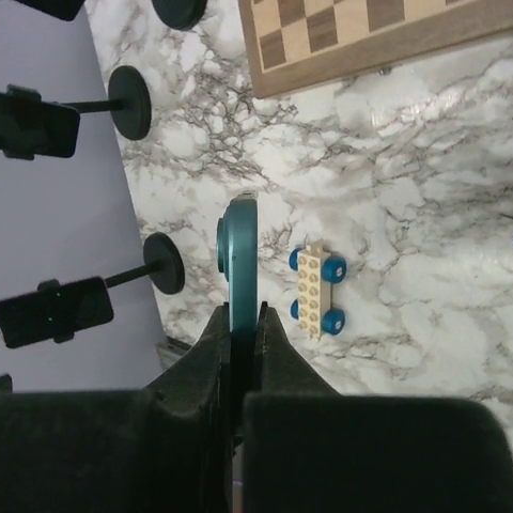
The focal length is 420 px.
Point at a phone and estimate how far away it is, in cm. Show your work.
Location: (56, 312)
Endpoints: (47, 289), (59, 338)
Size in pixels = √((59 - 47)² + (338 - 289)²) = 50 px
Actual size ≈ 7.0 cm
Distance from the camera = focal length × actual size / size in pixels = 420 × 7.0 / 50 = 58.8 cm
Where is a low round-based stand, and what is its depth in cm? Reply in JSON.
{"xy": [129, 104], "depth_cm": 64.4}
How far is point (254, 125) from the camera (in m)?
0.487
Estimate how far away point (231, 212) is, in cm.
11.1
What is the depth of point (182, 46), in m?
0.540
